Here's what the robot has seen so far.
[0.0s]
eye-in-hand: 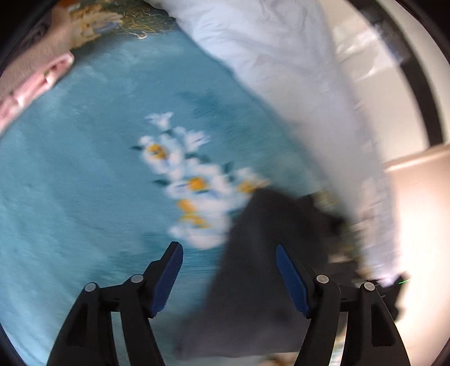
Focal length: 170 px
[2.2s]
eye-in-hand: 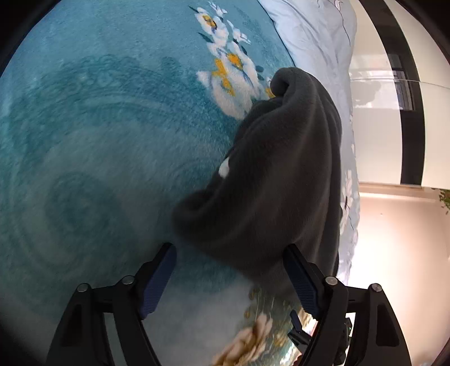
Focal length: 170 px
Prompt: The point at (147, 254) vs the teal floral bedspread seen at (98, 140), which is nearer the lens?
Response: teal floral bedspread seen at (98, 140)

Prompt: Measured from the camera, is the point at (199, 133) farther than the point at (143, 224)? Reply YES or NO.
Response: YES

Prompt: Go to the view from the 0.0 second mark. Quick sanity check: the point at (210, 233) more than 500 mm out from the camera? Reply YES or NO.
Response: NO

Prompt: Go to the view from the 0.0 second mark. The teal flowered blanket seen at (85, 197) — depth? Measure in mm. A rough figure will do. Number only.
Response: 158

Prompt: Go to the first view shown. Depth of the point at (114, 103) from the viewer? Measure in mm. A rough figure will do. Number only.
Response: 187

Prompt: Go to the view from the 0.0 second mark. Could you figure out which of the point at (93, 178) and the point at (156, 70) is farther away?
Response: point at (156, 70)

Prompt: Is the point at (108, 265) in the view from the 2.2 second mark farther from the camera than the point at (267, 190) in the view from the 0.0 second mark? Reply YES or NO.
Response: NO

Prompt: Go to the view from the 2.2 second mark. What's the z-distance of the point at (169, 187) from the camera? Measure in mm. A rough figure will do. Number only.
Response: 114

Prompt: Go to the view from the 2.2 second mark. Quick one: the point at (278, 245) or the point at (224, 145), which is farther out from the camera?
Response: point at (224, 145)

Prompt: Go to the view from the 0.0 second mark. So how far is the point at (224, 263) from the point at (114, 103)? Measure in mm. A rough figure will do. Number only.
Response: 282

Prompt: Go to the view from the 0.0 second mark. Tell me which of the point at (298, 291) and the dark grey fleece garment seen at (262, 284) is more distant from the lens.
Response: dark grey fleece garment seen at (262, 284)

